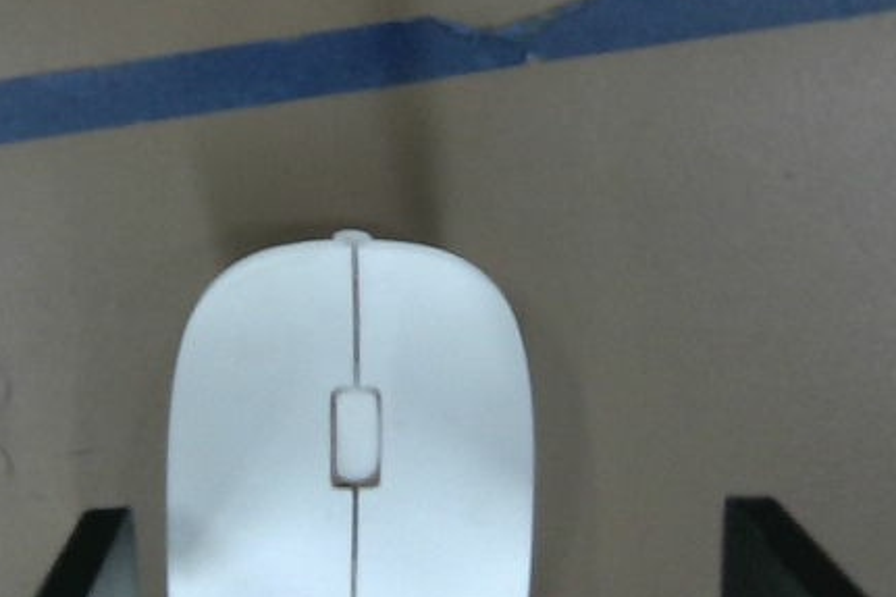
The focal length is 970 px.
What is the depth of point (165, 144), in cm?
15.3
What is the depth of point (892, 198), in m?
0.165
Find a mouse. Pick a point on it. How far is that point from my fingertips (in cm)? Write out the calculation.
Where the fingertips would meet: pixel (422, 523), depth: about 16.0 cm
Mouse: pixel (354, 464), depth: about 14.7 cm
Ahead = object depth - fingertip depth = 14.7 - 16.0 = -1.3 cm
Right of the fingertips: about -1.1 cm
Down from the fingertips: about -1.3 cm
Straight-line distance = sqrt(ahead^2 + right^2 + down^2) = sqrt((-1.3)^2 + (-1.1)^2 + (-1.3)^2) = 2.1 cm
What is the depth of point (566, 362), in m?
0.170
